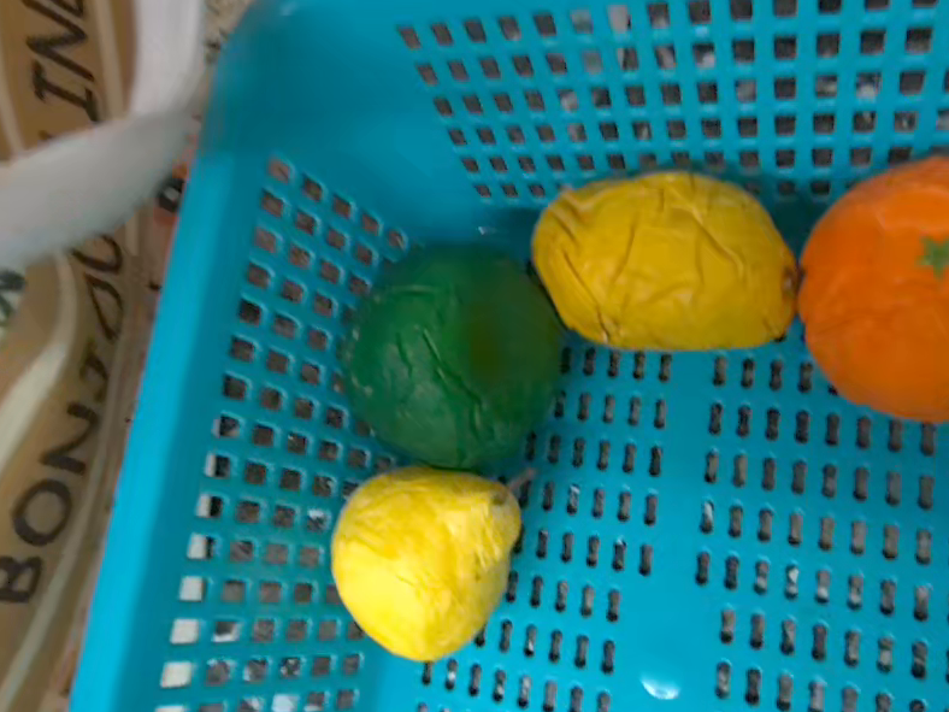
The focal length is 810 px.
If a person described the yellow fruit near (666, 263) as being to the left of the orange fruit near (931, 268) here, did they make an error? No
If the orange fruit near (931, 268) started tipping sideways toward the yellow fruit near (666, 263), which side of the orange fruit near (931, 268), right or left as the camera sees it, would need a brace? Left
